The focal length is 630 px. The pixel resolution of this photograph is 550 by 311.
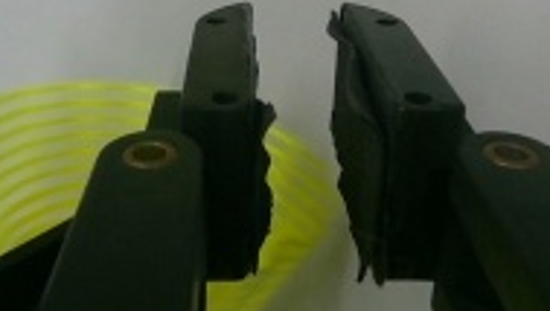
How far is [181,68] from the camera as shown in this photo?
146 millimetres

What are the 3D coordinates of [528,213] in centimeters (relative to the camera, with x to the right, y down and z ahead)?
(2.6, 0.6, 6.8)

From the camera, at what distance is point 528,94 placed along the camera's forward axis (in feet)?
0.422

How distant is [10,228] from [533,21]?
12.5cm

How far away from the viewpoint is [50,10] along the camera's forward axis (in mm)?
157

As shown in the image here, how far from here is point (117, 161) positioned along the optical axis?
0.075 metres

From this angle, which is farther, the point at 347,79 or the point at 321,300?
the point at 321,300

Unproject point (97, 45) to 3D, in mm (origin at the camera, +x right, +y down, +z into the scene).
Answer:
(-44, -27, 153)

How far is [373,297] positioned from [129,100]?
0.230 feet

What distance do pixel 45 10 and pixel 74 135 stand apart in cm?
3.5

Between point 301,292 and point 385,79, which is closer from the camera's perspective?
point 385,79

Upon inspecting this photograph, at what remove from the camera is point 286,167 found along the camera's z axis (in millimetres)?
131

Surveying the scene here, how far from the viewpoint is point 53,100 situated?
0.155 m

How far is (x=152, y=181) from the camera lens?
0.072 metres

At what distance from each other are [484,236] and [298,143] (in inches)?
2.61

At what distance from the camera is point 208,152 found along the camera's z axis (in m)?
0.079

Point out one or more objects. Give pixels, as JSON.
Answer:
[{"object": "blurred shuttlecock", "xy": [13, 152]}]
